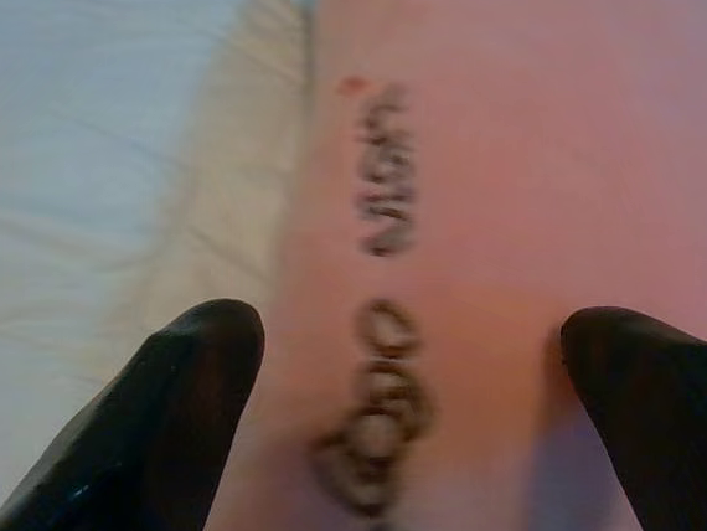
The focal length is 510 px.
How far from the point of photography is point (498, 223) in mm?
121

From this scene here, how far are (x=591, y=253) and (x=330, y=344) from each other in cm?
6.6

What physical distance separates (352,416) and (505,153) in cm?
7.9

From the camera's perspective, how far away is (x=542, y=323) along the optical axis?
11.0 cm

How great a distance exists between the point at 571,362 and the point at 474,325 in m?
0.02

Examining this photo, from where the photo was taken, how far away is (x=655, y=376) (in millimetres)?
73

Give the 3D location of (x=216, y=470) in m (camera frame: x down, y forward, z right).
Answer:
(0.032, 0.078, -0.021)

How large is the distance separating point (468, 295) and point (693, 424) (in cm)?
5.4

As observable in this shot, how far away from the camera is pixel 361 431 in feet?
0.33

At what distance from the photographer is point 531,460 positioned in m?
0.10

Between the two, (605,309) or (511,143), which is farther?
(511,143)

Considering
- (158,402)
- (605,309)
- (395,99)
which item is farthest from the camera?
(395,99)

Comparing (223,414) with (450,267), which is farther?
(450,267)

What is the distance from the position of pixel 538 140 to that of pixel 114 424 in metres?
0.12

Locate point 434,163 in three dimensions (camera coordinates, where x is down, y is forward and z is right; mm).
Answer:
(-27, 134, 22)

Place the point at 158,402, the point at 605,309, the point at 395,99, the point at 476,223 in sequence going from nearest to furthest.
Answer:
the point at 158,402 → the point at 605,309 → the point at 476,223 → the point at 395,99

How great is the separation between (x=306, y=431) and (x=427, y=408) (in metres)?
0.03

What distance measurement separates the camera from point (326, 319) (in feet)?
0.40

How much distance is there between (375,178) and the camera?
5.56 inches

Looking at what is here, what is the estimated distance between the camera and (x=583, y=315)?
3.88 inches

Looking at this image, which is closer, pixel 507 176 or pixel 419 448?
pixel 419 448

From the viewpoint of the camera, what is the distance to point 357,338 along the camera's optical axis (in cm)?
11.4

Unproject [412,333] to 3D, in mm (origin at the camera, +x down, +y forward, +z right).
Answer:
(15, 110, 13)
